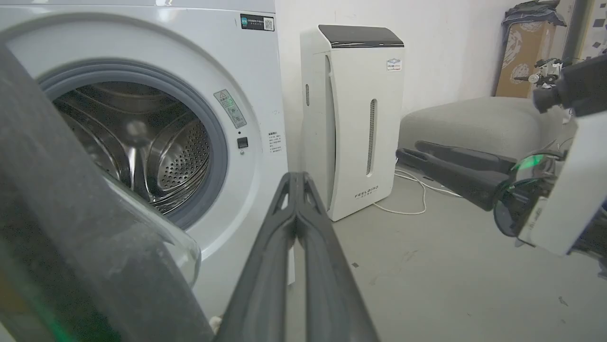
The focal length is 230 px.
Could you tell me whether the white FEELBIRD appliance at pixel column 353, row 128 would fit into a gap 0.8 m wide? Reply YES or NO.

YES

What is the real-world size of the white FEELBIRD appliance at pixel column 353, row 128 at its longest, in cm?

74.7 cm

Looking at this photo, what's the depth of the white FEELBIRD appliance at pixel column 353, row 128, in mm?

856 mm

